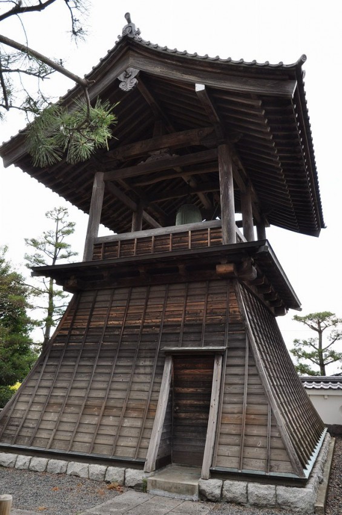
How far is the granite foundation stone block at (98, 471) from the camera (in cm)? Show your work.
Endpoints: (88, 469), (106, 469)
Actual span ≈ 28.5 cm
Span in the image = 106 − 88 = 18 px
Focal length ≈ 370 px
Distance from the camera = focal length × actual span / span in the image = 370 × 28.5 / 18 = 585.8 cm
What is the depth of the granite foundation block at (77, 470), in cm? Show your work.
Endpoints: (66, 468), (88, 471)
Actual span ≈ 35.0 cm
Span in the image = √((88 − 66)² + (471 − 468)²) = 22 px
Distance from the camera = focal length × actual span / span in the image = 370 × 35.0 / 22 = 588.6 cm
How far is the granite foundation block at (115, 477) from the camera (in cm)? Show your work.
Endpoints: (105, 473), (124, 477)
Actual span ≈ 29.4 cm
Span in the image = √((124 − 105)² + (477 − 473)²) = 19 px
Distance from the camera = focal length × actual span / span in the image = 370 × 29.4 / 19 = 572.5 cm
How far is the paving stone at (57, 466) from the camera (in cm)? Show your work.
Endpoints: (47, 466), (67, 466)
Actual span ≈ 33.1 cm
Span in the image = 67 − 47 = 20 px
Distance from the camera = focal length × actual span / span in the image = 370 × 33.1 / 20 = 612.4 cm
